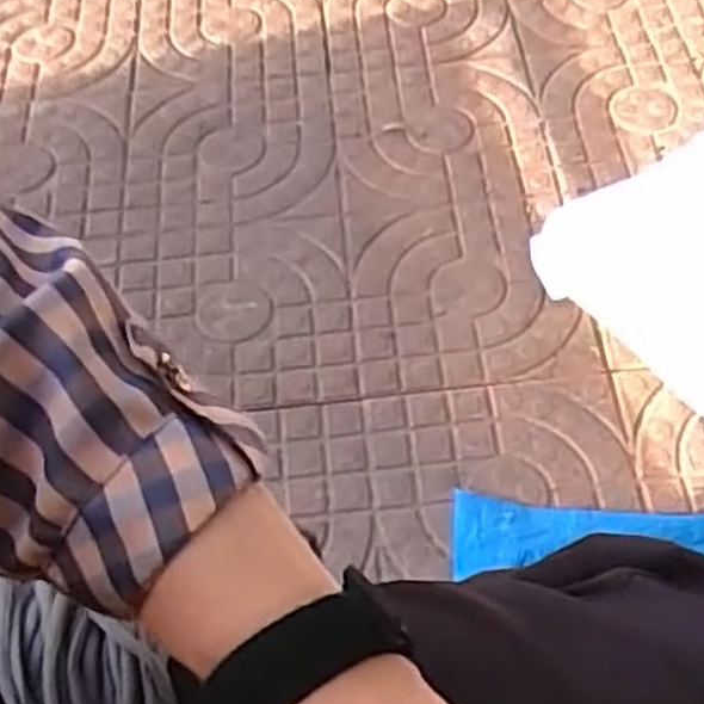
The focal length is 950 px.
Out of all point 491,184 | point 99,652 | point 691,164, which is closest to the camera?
point 99,652

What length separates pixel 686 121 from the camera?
116.0 cm

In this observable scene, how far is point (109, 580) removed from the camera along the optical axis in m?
0.251

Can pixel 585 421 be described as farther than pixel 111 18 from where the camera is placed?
No

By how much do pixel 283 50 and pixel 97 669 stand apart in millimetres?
1105

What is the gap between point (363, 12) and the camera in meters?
1.387

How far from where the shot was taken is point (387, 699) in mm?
240

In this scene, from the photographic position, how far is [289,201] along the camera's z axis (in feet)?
3.717

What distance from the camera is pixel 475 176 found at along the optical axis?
3.721 ft

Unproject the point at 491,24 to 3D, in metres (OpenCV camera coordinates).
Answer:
(0.189, -0.431, 1.309)

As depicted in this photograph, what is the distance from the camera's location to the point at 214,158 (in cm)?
119.9

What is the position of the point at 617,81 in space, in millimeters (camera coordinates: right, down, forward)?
(336, -335, 1215)

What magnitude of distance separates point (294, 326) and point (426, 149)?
30.1cm

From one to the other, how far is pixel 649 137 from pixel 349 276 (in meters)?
0.409

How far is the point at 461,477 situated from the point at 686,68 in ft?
2.215

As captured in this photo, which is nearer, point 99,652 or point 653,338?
point 99,652

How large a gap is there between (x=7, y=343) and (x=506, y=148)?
96.8 centimetres

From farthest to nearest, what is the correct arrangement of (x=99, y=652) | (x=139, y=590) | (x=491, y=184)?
(x=491, y=184) → (x=99, y=652) → (x=139, y=590)

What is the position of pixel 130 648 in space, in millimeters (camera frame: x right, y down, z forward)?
(-82, 111, 351)

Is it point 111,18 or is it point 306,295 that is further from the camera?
point 111,18

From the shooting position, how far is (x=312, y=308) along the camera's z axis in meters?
1.031

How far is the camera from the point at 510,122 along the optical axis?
118.2cm

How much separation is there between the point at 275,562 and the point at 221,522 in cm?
1.8
